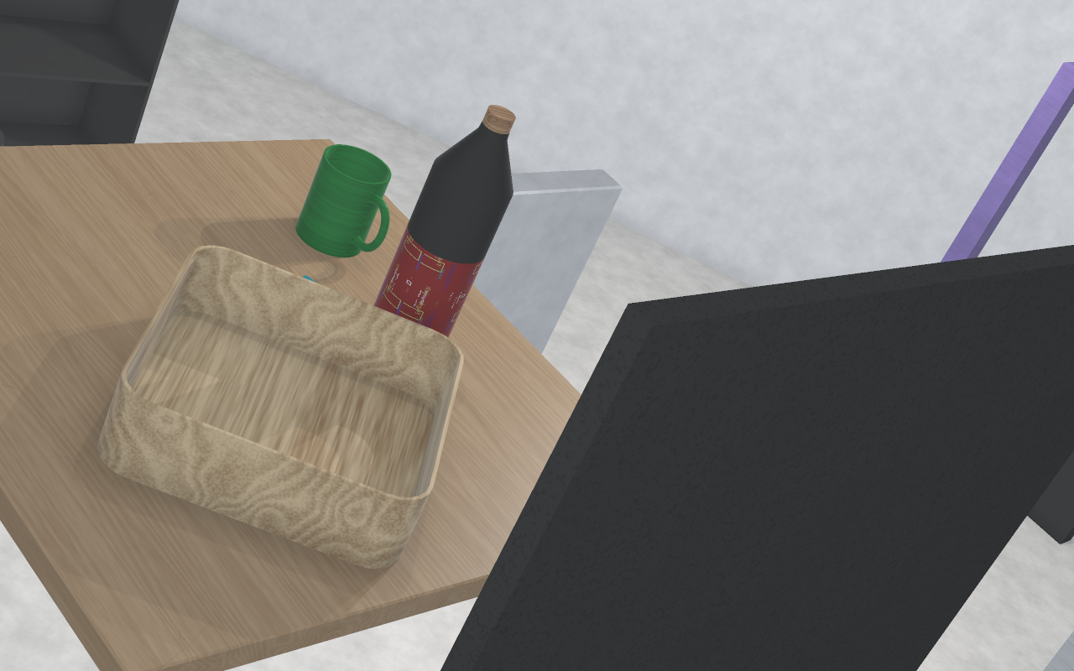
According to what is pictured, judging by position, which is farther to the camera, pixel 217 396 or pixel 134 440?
pixel 217 396

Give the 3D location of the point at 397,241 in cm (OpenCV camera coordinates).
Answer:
(-17.0, -11.5, 204.4)

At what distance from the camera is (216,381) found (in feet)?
5.462

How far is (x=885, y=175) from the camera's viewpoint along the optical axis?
4348mm

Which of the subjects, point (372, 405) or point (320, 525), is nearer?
point (320, 525)

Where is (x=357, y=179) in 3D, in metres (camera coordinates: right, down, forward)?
(-0.213, -0.185, 1.988)

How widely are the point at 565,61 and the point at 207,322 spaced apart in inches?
107.82

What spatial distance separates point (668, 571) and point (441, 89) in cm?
345.7

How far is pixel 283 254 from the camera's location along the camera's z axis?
1915 millimetres

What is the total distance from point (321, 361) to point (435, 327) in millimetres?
124

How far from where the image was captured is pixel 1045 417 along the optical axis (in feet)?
4.605

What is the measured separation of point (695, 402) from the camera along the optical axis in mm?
974

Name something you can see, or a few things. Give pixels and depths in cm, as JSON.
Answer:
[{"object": "mug", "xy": [345, 202], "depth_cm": 191.7}]

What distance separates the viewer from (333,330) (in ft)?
5.743

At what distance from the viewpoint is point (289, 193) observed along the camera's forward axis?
2.035m

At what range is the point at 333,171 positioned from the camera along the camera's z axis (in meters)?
1.905

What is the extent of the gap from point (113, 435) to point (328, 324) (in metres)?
0.319

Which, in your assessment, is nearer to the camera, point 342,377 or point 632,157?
point 342,377
